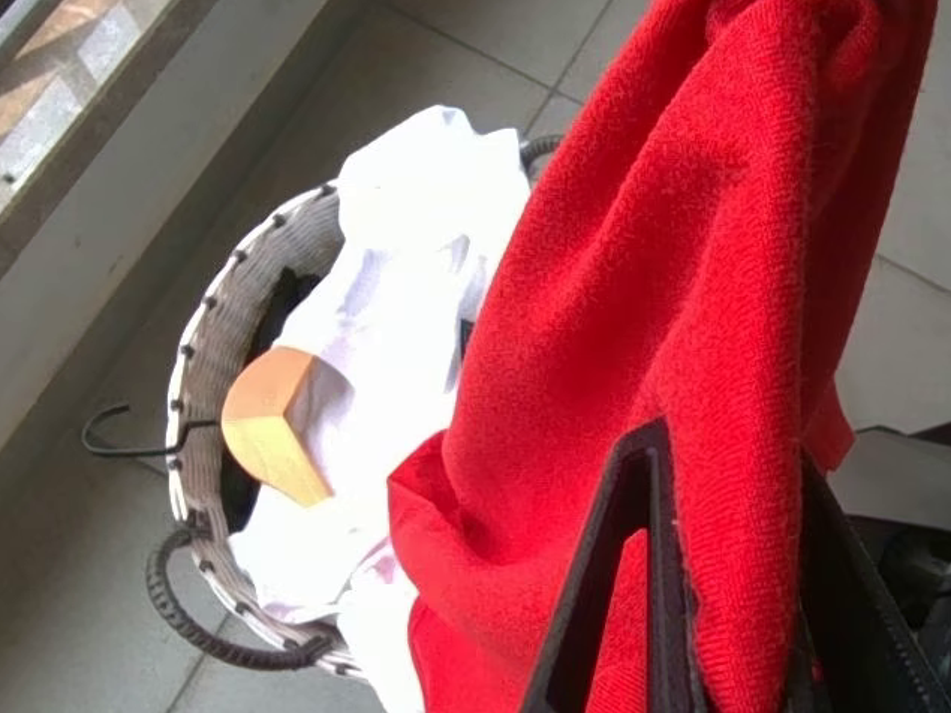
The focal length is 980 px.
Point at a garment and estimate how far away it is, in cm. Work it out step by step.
Location: (430, 186)
Edges: (329, 618), (431, 109)
Size in pixels = √((431 − 329)² + (618 − 109)²) = 519 px
Actual size ≈ 38.0 cm
Depth = focal length × actual size ÷ size in pixels = 980 × 38.0 ÷ 519 = 71.8 cm
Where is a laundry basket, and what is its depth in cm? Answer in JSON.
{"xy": [291, 241], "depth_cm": 74.0}
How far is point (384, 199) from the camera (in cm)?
70.9
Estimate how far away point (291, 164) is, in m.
1.112
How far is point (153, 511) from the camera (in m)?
1.009
